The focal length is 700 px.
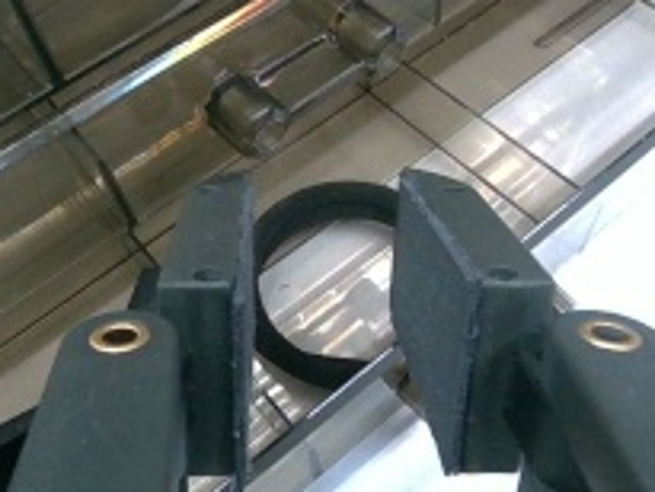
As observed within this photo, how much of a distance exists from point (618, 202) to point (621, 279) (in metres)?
0.017

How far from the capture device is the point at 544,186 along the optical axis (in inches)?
6.43

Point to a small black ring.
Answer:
[321, 279]

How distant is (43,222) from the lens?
109mm

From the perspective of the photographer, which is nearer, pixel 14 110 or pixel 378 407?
pixel 14 110

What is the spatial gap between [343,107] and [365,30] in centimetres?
6.0

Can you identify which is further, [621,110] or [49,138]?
[621,110]

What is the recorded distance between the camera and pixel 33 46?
8.7 cm

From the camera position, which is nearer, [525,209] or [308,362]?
[308,362]

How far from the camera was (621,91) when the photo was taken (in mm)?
178

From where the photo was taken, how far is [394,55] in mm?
123

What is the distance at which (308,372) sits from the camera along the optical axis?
0.137 m

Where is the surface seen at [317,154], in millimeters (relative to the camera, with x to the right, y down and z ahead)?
(-3, -22, 173)

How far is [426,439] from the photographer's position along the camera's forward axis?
136mm

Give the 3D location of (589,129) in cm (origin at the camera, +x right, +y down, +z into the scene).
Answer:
(6.3, -2.8, 17.2)

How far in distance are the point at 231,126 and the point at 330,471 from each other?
68mm

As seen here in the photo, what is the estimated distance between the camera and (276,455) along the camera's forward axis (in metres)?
0.104
